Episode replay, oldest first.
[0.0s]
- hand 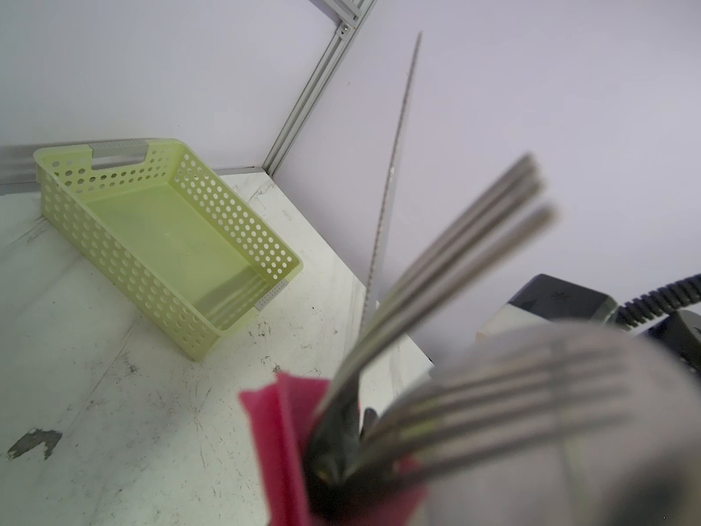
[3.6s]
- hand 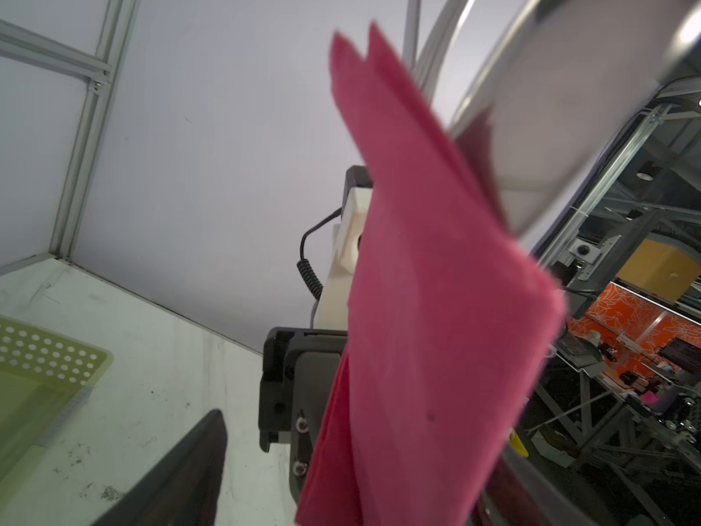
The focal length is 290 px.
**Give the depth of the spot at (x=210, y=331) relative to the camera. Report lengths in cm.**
71 cm.

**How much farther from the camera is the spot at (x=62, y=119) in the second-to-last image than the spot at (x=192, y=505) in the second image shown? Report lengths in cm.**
30 cm.

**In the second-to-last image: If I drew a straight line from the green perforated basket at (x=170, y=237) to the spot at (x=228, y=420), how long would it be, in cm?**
28 cm.

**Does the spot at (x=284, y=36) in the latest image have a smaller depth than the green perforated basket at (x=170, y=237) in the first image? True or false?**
False.

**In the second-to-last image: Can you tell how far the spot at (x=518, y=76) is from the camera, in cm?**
56 cm.

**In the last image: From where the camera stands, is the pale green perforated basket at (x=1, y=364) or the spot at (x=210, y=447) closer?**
The spot at (x=210, y=447).

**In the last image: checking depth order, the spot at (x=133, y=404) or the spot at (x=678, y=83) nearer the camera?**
The spot at (x=133, y=404).

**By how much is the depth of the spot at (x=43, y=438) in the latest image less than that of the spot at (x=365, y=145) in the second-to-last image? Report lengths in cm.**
40 cm.

